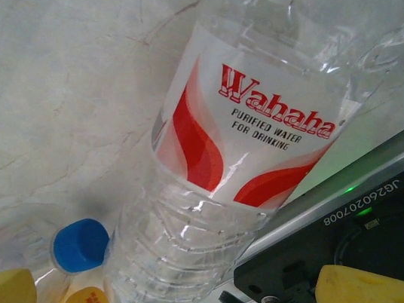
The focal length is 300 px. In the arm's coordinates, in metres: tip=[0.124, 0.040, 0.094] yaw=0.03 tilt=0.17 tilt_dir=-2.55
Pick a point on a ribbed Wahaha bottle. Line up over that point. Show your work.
Ribbed Wahaha bottle: at (233, 162)
Spot straight below the gripper: (184, 224)
Error right in the picture ≈ 0.016 m
Error up in the picture ≈ 0.032 m
Picture right, in the arm's axes = (cos(yaw), sin(yaw)) = (cos(0.03), sin(0.03)) = (1.000, 0.030)
Picture up, in the arm's axes = (-sin(yaw), cos(yaw)) = (-0.030, 1.000)
Move = error right × picture right + error up × picture up = 0.016 × (1.000, 0.030) + 0.032 × (-0.030, 1.000) = (0.015, 0.032) m
Goal = tip + move = (0.124, 0.040) + (0.015, 0.032) = (0.139, 0.072) m
Distance to move = √(0.015² + 0.032²) = 0.035 m
Lined up to begin with (within 0.02 m)? 0.035 ≥ 0.02, so no
